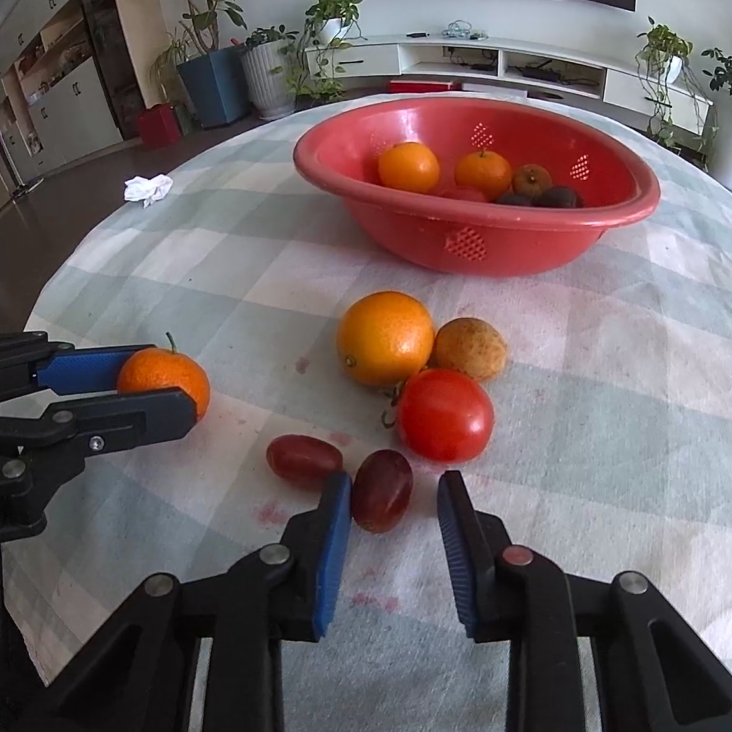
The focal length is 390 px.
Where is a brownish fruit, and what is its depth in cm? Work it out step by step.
Pixel: (471, 347)
Opposite edges: (436, 335), (506, 360)
Span in the image = sqrt((506 - 436)^2 + (360 - 335)^2) = 74 px
Real span ≈ 2.8 cm
Distance from the camera = focal length * real span / span in the image = 390 * 2.8 / 74 = 14.8 cm
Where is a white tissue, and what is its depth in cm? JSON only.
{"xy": [138, 189], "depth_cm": 27.0}
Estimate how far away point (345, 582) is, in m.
0.12
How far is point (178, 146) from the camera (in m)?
1.89
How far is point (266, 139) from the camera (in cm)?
34.0
